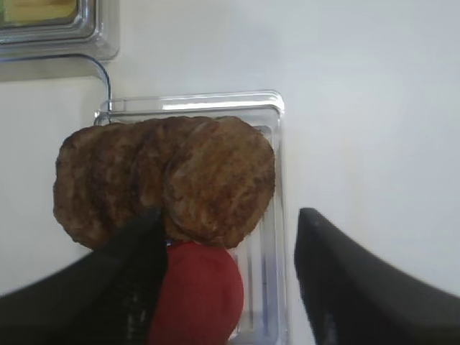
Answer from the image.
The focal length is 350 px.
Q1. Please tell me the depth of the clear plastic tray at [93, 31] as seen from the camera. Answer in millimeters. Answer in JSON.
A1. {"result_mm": 259}

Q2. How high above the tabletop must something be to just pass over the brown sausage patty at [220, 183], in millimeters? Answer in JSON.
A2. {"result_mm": 68}

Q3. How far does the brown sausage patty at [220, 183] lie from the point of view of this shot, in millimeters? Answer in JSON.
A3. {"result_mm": 244}

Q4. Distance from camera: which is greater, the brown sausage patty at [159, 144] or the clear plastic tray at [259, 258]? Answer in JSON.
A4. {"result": "clear plastic tray"}

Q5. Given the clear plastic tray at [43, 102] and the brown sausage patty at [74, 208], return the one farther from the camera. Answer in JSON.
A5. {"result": "clear plastic tray"}

